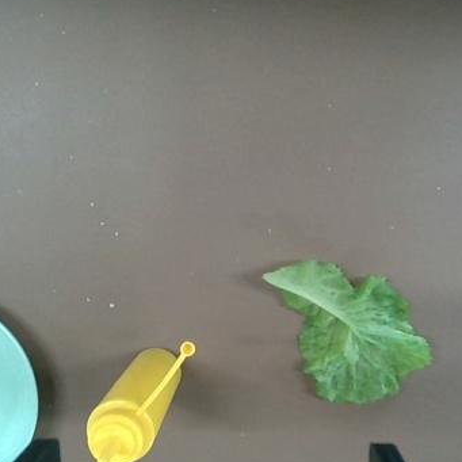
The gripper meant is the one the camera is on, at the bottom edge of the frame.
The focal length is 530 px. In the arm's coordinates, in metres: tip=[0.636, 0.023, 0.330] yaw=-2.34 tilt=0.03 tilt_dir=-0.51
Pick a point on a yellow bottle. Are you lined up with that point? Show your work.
Yellow bottle: at (125, 423)
Where the gripper would land: (242, 297)
Offset right in the picture ≈ -0.077 m
Offset up in the picture ≈ -0.063 m
Picture right, in the arm's axes = (cos(yaw), sin(yaw)) = (cos(-2.34), sin(-2.34)) = (-0.696, -0.718)
Picture up, in the arm's axes = (-sin(yaw), cos(yaw)) = (0.718, -0.696)
Move = offset right · picture right + offset up · picture up = -0.077 · (-0.696, -0.718) + (-0.063) · (0.718, -0.696) = (0.008, 0.099) m
Target = tip + move = (0.636, 0.023) + (0.008, 0.099) = (0.644, 0.122) m
Length of the move = √(0.008² + 0.099²) = 0.099 m
Lined up (within 0.02 m)? 0.099 ≥ 0.02, so no
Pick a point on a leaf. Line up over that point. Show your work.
Leaf: at (361, 346)
Where the gripper would land: (242, 297)
Offset right in the picture ≈ 0.107 m
Offset up in the picture ≈ -0.043 m
Picture right, in the arm's axes = (cos(yaw), sin(yaw)) = (cos(-2.34), sin(-2.34)) = (-0.696, -0.718)
Picture up, in the arm's axes = (-sin(yaw), cos(yaw)) = (0.718, -0.696)
Move = offset right · picture right + offset up · picture up = 0.107 · (-0.696, -0.718) + (-0.043) · (0.718, -0.696) = (-0.105, -0.047) m
Target = tip + move = (0.636, 0.023) + (-0.105, -0.047) = (0.531, -0.024) m
Length of the move = √((-0.105)² + (-0.047)²) = 0.115 m
Lined up before the move (within 0.02 m)? 0.115 ≥ 0.02, so no
